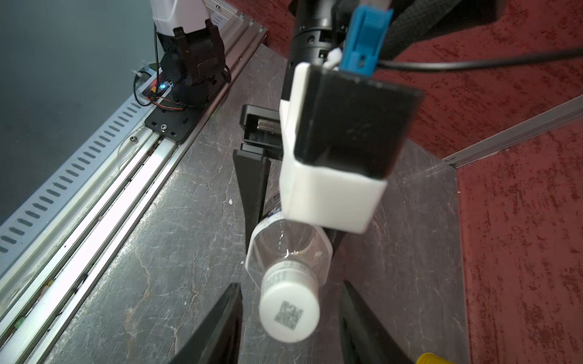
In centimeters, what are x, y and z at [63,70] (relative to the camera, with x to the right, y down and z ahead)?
(-39.0, -17.5, 35.4)

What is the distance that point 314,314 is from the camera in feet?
0.307

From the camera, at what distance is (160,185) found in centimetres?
35.1

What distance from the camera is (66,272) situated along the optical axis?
274mm

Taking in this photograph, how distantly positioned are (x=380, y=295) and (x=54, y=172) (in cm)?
59.6

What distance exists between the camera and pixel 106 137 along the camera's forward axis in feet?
1.123

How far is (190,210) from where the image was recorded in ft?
1.154

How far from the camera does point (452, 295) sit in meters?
0.484

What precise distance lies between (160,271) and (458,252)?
687mm

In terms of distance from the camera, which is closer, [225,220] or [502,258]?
[225,220]

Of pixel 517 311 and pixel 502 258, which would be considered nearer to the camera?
pixel 517 311

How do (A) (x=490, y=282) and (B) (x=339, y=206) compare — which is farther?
(A) (x=490, y=282)

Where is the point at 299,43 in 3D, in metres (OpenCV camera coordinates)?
(0.008, -0.089, 0.144)

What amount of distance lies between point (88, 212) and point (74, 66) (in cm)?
25.3

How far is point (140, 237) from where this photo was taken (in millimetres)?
315

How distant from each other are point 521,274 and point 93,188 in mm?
845

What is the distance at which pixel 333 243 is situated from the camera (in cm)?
14.9

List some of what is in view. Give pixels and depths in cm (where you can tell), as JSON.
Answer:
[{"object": "white cap", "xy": [289, 311], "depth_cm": 9.3}, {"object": "white-labelled bottle", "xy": [289, 249]}]
